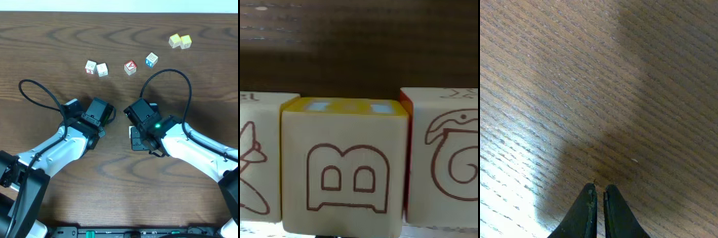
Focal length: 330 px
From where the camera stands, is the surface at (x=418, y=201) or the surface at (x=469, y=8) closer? The surface at (x=418, y=201).
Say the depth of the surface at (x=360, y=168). About 0.075 m.
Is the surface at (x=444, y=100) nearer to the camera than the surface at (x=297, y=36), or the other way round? The surface at (x=444, y=100).
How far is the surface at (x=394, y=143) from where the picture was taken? About 0.074 m.
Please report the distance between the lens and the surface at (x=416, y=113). About 0.074 m.
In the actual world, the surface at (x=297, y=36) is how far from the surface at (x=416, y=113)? About 0.047 m.
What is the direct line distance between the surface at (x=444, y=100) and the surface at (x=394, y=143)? About 0.015 m.
